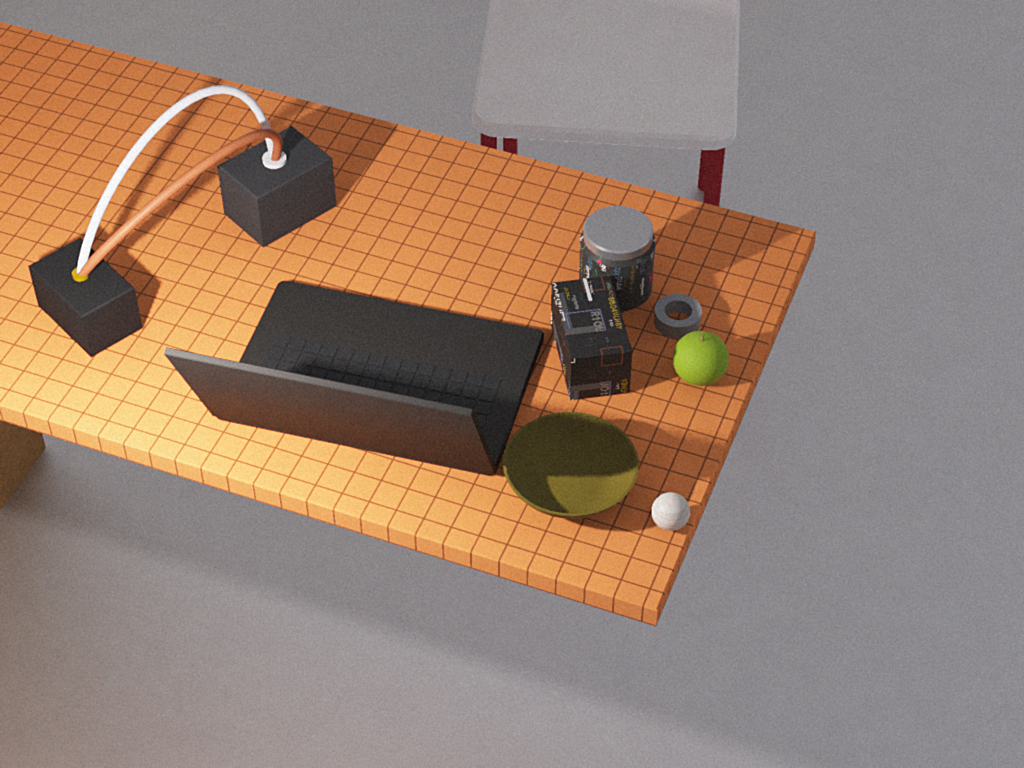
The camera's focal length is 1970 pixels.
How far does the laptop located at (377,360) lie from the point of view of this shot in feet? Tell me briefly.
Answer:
7.2 ft, roughly.
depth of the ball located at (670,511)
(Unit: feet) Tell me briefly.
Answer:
About 6.6 ft.
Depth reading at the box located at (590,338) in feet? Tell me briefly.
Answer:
Roughly 7.0 ft from the viewpoint.
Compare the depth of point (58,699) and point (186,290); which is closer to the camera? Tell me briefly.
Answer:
Going with point (186,290).
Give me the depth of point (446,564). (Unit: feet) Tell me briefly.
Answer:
10.5 ft, roughly.
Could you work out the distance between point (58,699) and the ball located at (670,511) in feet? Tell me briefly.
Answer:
4.5 ft
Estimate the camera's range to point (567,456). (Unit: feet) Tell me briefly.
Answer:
Somewhere near 6.9 ft.
